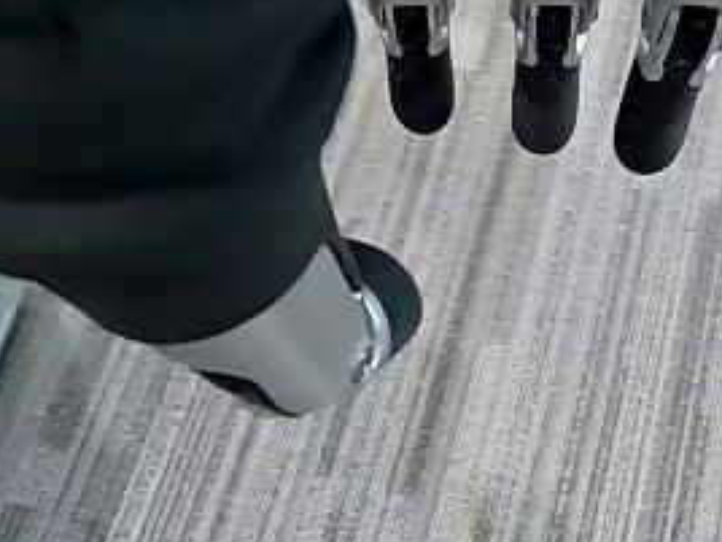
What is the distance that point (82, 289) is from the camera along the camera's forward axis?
0.246 ft

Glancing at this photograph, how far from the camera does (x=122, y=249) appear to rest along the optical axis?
2.75 inches

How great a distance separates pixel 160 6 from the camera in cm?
5.7

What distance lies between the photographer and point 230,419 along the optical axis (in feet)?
2.13

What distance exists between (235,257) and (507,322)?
23.19 inches

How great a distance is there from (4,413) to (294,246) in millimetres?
656

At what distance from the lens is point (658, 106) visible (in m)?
0.17

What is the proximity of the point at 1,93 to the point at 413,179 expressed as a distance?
25.72 inches

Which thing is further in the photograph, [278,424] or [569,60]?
[278,424]

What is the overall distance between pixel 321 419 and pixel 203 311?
572 mm

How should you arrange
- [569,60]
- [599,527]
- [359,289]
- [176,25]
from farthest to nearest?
[599,527] → [569,60] → [359,289] → [176,25]

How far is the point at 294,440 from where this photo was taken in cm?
63.7

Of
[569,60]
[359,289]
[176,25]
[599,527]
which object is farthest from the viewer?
[599,527]

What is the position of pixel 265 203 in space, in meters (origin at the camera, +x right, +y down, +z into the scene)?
(-0.008, -0.006, 0.073)

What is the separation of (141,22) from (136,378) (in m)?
0.64

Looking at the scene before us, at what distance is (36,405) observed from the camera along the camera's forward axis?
672 millimetres

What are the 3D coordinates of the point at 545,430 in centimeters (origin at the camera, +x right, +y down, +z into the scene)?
(13.9, 11.8, 61.3)

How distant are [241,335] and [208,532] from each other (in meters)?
0.57

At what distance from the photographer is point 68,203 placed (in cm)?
6.7

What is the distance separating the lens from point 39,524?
2.099ft

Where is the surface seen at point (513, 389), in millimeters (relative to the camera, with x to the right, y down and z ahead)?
(117, 89, 628)

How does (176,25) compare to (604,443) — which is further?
(604,443)
